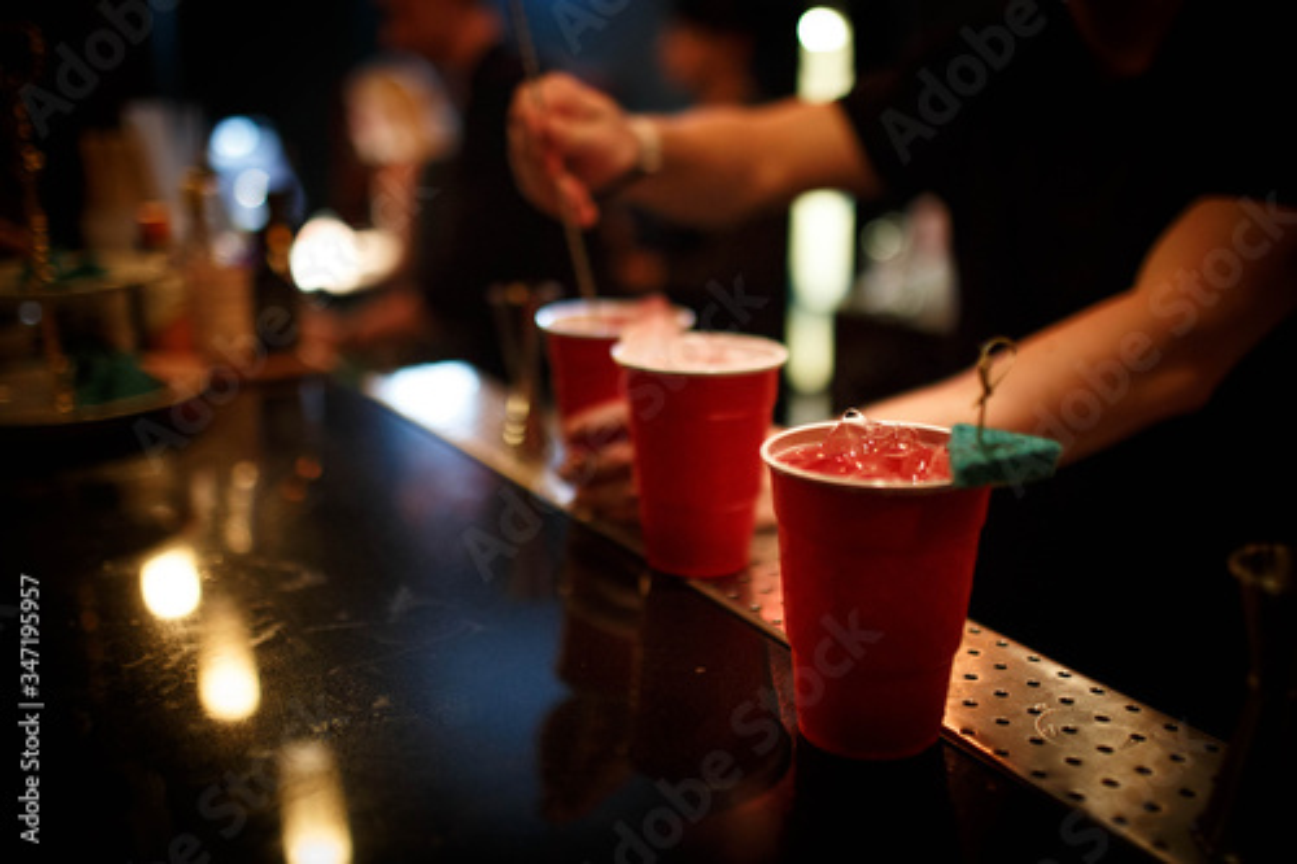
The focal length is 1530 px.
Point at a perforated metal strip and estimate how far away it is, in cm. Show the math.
Location: (984, 691)
Edges: (377, 380), (1202, 808)
Span in pixels = √((1202 − 377)² + (808 − 380)²) = 929 px
Real span ≈ 37.8 cm
Distance = focal length × real span / span in pixels = 1530 × 37.8 / 929 = 62.3 cm
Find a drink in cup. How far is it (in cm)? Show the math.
Location: (872, 579)
Edges: (867, 421), (878, 756)
Span in pixels = √((878 − 867)² + (756 − 421)²) = 335 px
Real span ≈ 13.0 cm
Distance = focal length × real span / span in pixels = 1530 × 13.0 / 335 = 59.4 cm
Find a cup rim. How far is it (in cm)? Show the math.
Location: (854, 481)
Edges: (761, 450), (953, 478)
Span in pixels = √((953 − 761)² + (478 − 450)²) = 194 px
Real span ≈ 7.7 cm
Distance = focal length × real span / span in pixels = 1530 × 7.7 / 194 = 60.7 cm
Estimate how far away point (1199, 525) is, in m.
0.847
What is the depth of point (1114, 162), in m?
0.903
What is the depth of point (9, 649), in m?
0.687
